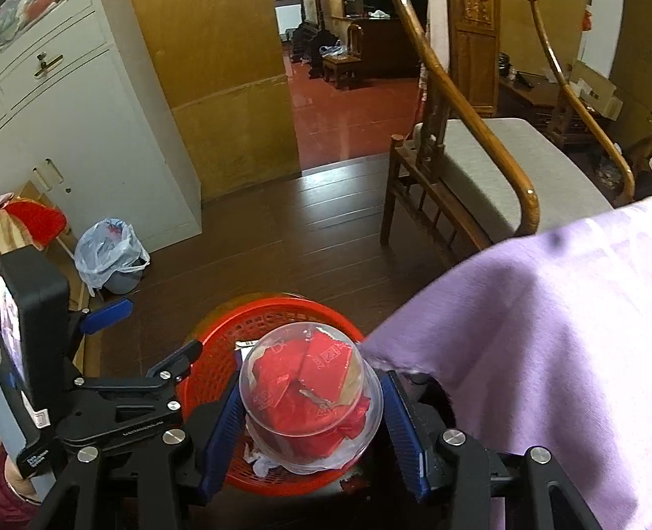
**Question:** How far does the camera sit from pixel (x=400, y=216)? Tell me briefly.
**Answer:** The camera depth at pixel (x=400, y=216) is 1.232 meters.

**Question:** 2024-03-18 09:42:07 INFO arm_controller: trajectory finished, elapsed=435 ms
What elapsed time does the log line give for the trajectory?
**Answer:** The elapsed time is 435 ms.

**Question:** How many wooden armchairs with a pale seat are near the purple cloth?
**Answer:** There is one.

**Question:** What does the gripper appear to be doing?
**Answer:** It seems to be holding or moving a clear plastic container with red packets inside.

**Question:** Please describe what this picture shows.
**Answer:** Inside a room with a dark wooden floor, a black and blue gripper is at a clear round container above a red basket, with a purple cloth to the right and a wooden armchair and white cabinet behind.

